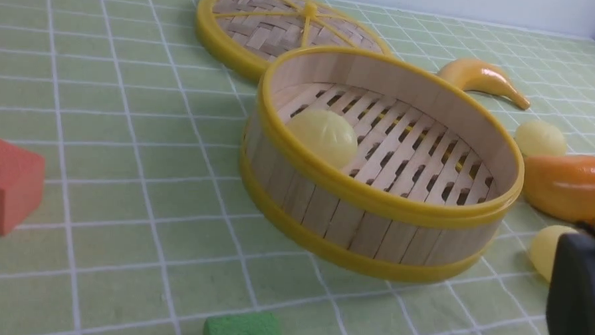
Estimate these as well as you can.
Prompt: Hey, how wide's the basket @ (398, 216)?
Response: 7.5 inches wide.

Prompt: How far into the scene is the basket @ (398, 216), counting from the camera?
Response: I'd say 14.9 inches.

